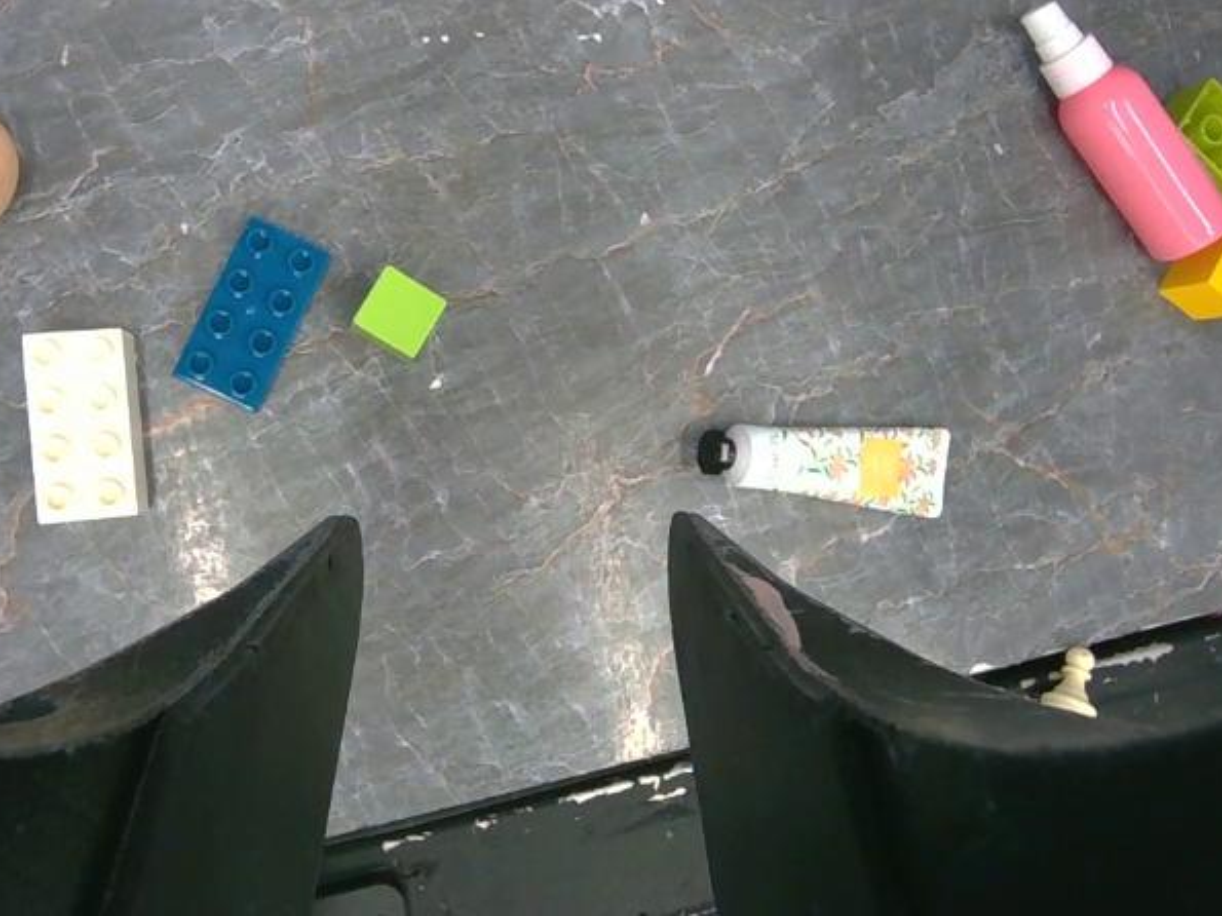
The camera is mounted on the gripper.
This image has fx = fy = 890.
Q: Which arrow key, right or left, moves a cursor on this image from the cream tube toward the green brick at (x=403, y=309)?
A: Left.
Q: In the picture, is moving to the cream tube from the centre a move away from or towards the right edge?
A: Towards.
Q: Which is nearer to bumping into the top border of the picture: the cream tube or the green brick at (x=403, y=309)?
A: The green brick.
